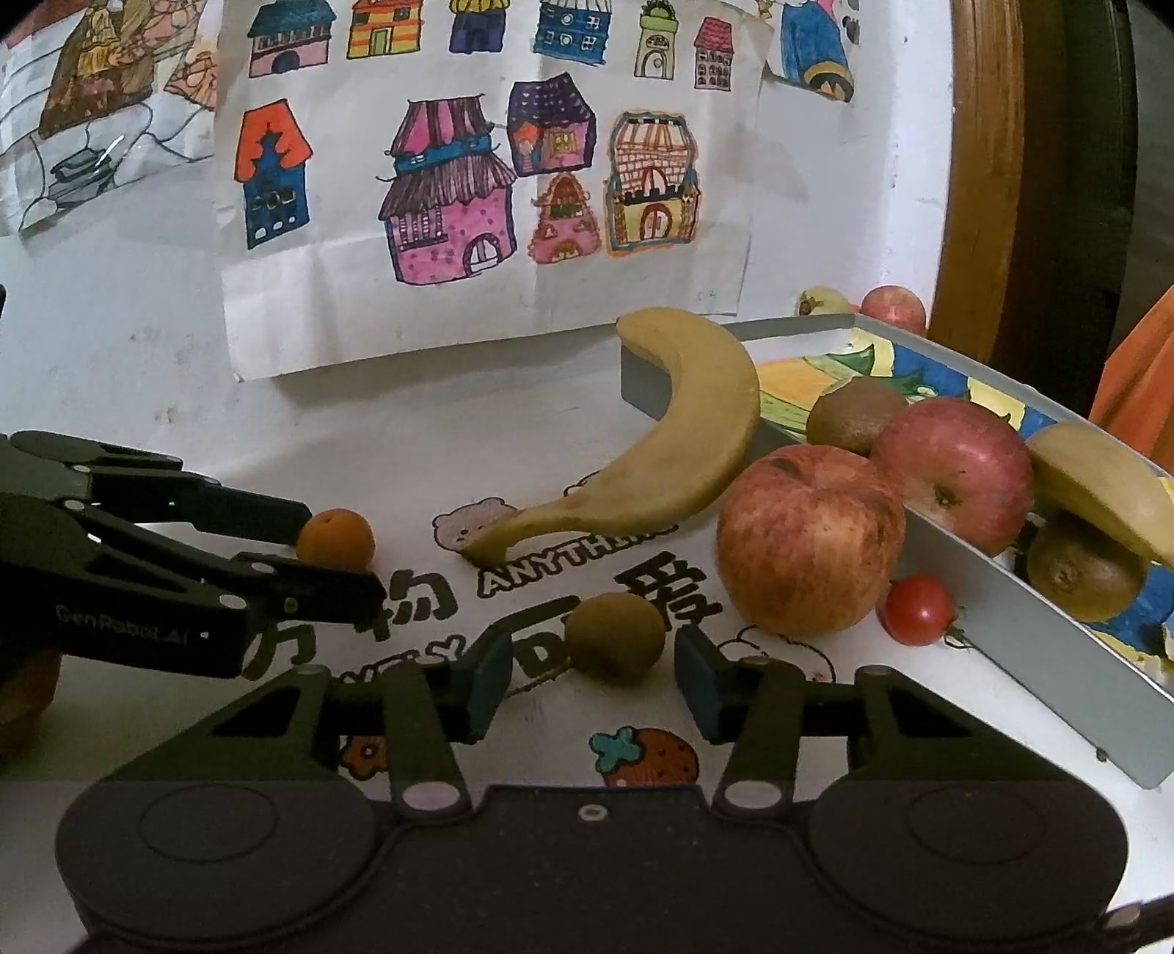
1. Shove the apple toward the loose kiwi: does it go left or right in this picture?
Left.
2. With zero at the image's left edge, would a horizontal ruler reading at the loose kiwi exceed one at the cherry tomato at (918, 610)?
No.
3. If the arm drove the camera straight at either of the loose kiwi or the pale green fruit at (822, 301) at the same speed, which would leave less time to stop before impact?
The loose kiwi.
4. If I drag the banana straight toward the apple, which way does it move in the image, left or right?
Right.
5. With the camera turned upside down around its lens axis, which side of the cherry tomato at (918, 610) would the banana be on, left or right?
Right.
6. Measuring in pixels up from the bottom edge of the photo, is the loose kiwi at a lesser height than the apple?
Yes.
